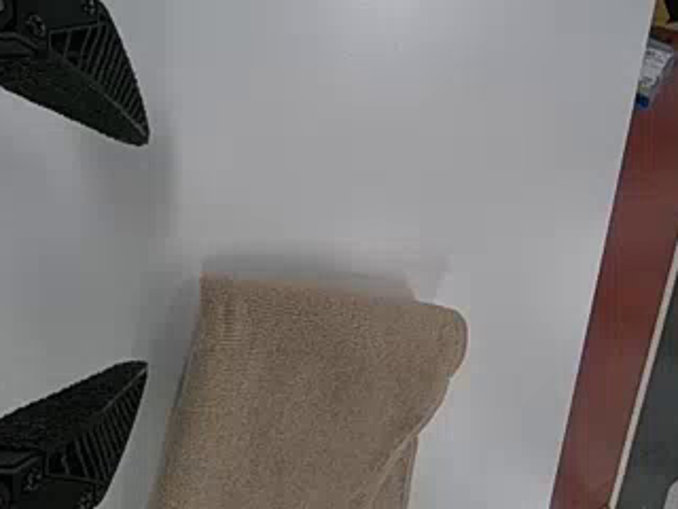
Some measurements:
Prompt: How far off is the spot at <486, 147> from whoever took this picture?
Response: around 335 millimeters

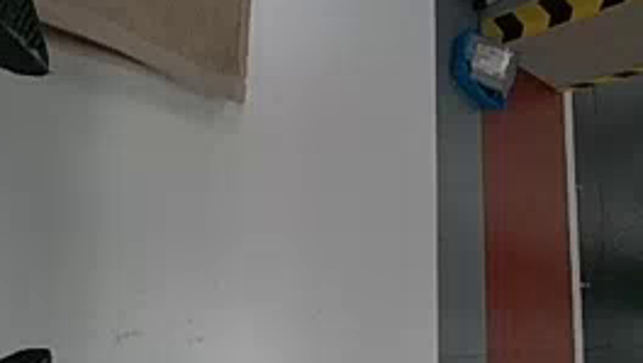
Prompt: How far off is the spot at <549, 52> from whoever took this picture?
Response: around 2533 millimeters

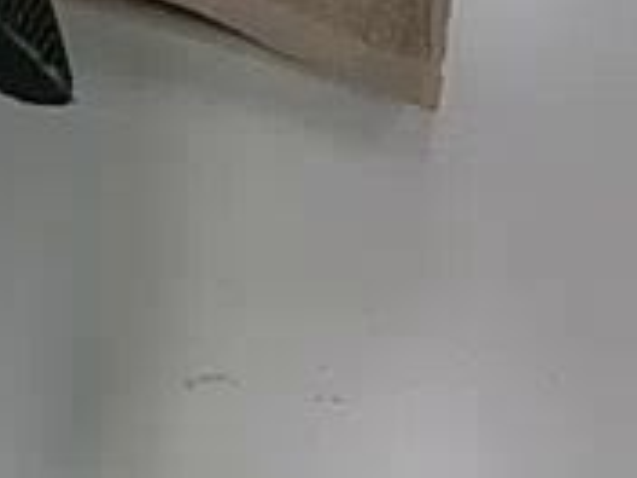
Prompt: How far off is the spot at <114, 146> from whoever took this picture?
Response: around 263 millimeters

